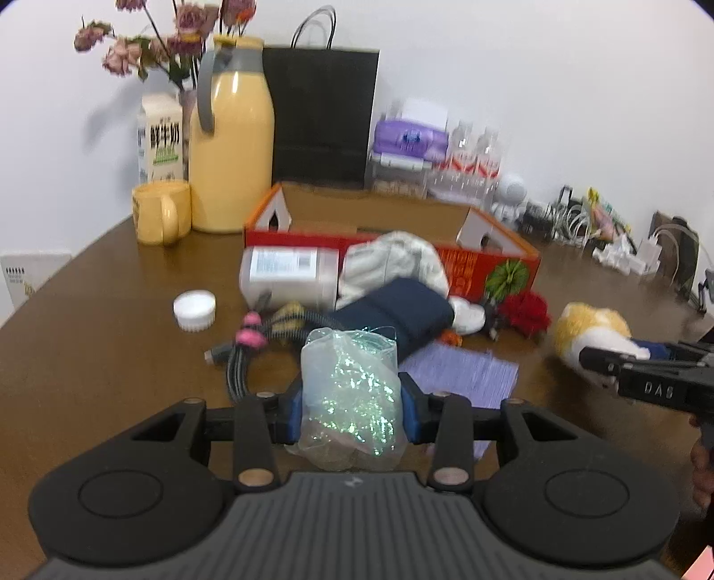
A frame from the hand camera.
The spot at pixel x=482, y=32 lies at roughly 540 mm from the camera.
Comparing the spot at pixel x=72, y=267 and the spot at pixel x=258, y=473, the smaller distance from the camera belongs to the spot at pixel x=258, y=473.
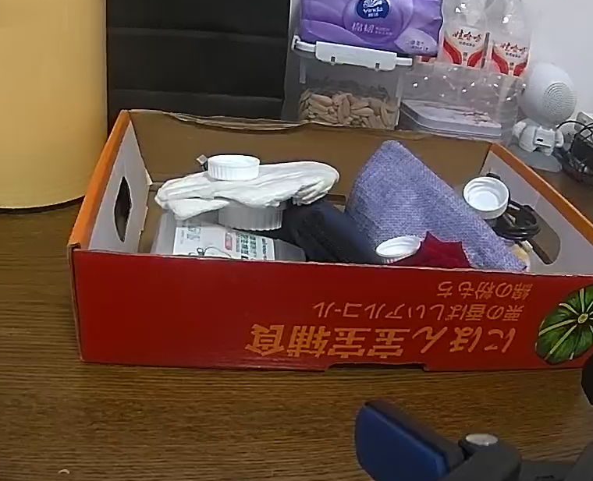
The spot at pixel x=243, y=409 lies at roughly 278 mm from the camera.
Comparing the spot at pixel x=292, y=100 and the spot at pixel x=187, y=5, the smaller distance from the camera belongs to the spot at pixel x=187, y=5.
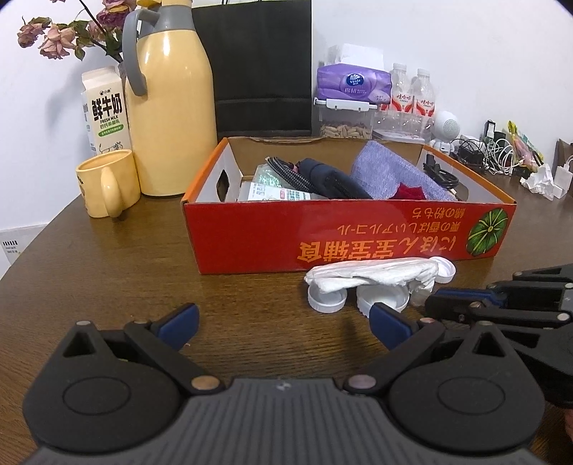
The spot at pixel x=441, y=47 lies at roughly 461 mm from the camera.
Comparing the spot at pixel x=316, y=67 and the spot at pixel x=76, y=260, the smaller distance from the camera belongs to the spot at pixel x=76, y=260.
